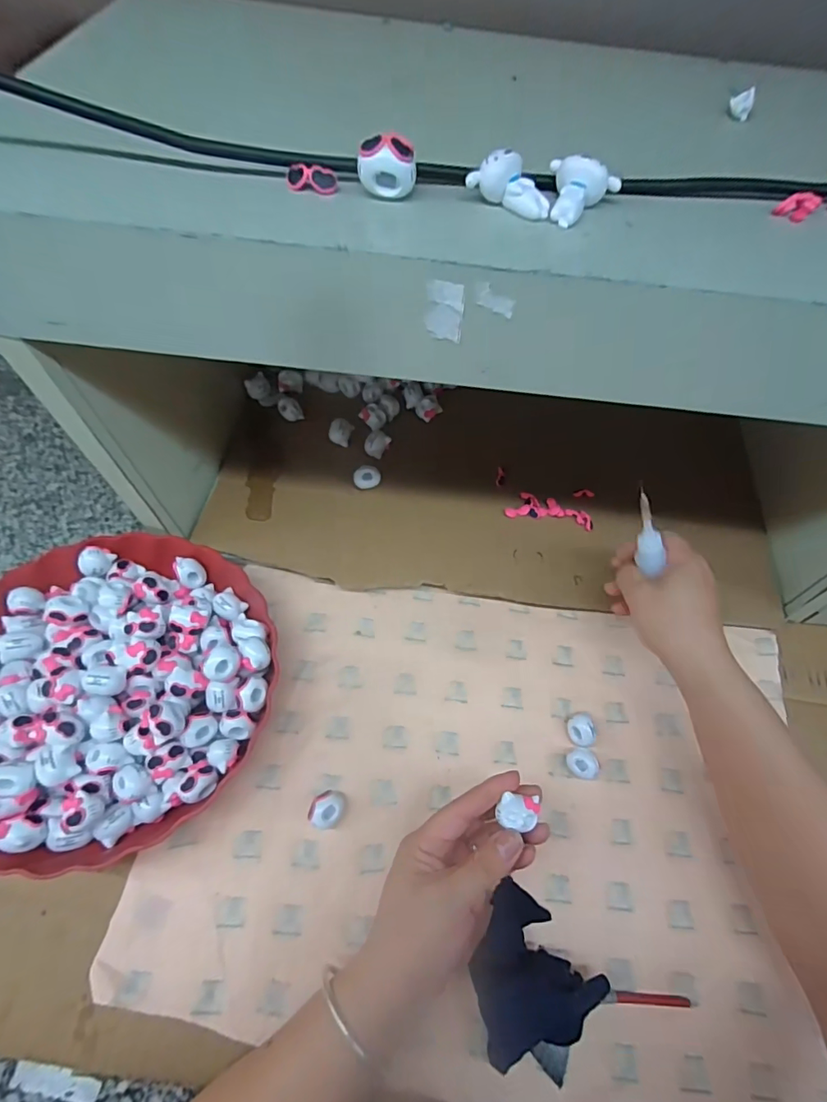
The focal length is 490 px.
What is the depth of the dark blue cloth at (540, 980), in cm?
31.2
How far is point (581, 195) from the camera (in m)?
0.22
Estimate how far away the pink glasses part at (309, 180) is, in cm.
22.4
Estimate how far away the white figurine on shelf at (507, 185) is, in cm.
22.3
